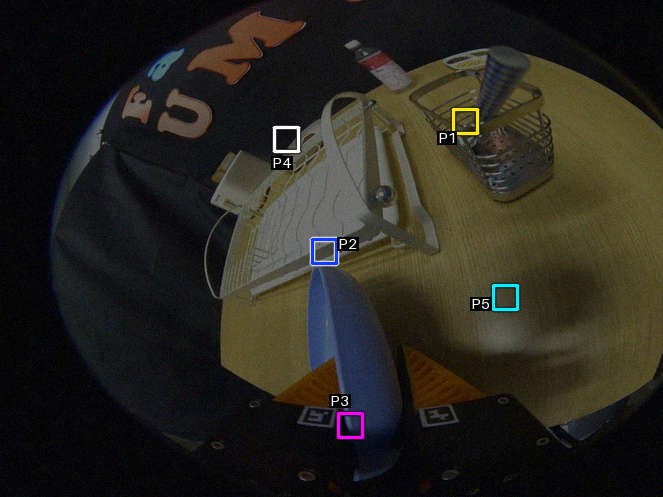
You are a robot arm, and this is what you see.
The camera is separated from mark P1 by 0.195 metres.
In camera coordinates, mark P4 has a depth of 0.746 metres.
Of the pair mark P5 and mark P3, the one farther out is mark P5.
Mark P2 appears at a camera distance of 0.175 metres.
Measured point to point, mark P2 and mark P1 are 0.242 metres apart.
